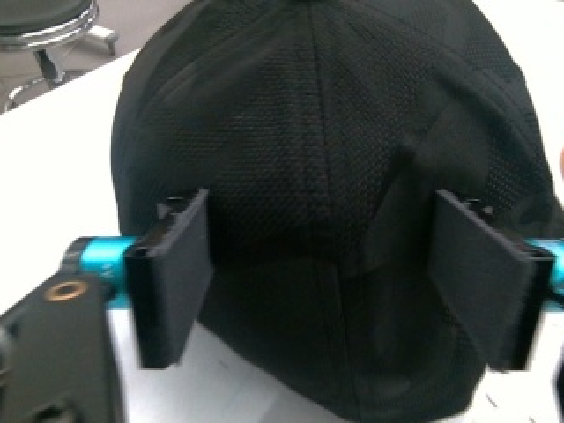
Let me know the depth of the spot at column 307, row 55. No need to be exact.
11 centimetres
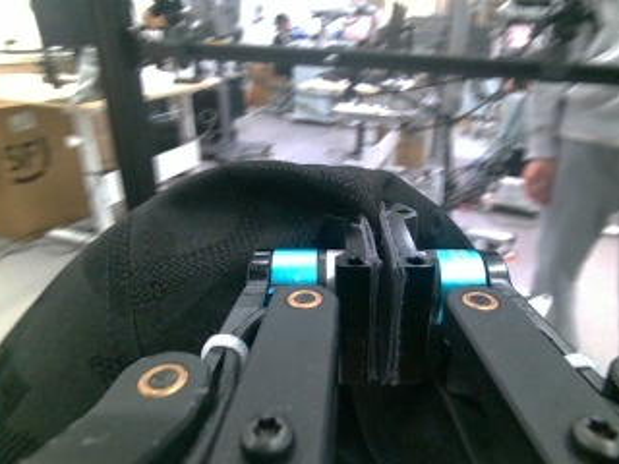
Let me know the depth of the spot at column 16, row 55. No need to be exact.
243 centimetres
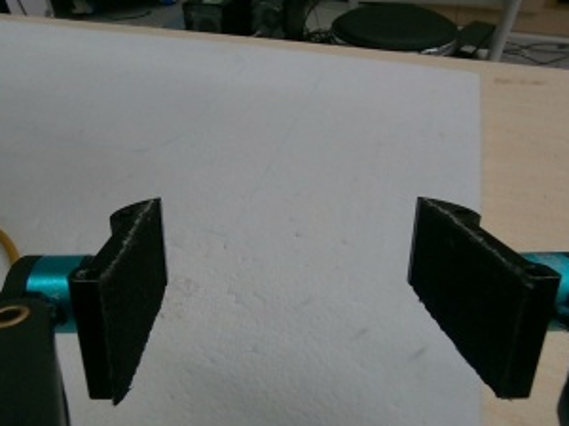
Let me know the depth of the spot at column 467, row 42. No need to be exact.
157 centimetres
